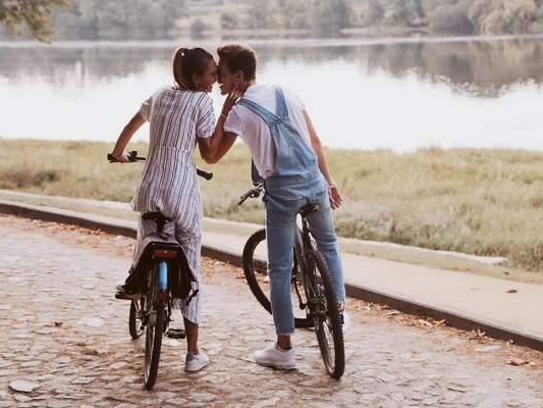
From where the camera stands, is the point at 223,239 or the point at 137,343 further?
the point at 223,239

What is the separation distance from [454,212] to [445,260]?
5.68 meters

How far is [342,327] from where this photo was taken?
232 inches

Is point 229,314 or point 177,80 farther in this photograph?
point 229,314

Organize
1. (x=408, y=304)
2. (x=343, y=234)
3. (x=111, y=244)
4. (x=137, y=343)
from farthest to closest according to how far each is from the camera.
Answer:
(x=343, y=234), (x=111, y=244), (x=408, y=304), (x=137, y=343)

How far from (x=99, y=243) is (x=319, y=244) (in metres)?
5.34

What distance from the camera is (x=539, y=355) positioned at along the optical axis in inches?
247

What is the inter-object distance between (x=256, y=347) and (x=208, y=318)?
0.94 m

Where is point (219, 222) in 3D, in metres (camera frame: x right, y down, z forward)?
(-0.80, 0.29, 14.02)

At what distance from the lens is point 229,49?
514 centimetres

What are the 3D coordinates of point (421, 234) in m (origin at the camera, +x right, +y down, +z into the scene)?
(2.43, 0.49, 14.85)

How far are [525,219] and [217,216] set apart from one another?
5.51 m

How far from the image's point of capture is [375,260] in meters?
10.1

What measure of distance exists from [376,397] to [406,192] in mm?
14906

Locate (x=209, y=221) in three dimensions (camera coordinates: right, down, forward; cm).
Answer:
(-95, 27, 1400)

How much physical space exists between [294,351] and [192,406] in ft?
3.77

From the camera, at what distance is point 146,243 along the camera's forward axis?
528cm

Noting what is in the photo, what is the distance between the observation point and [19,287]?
7.92 m

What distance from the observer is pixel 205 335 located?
21.5 ft

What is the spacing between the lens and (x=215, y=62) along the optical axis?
5.17 meters

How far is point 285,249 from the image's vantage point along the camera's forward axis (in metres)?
5.49

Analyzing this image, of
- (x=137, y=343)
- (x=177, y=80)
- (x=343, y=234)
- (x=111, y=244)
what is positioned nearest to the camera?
(x=177, y=80)

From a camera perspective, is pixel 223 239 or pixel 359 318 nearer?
pixel 359 318
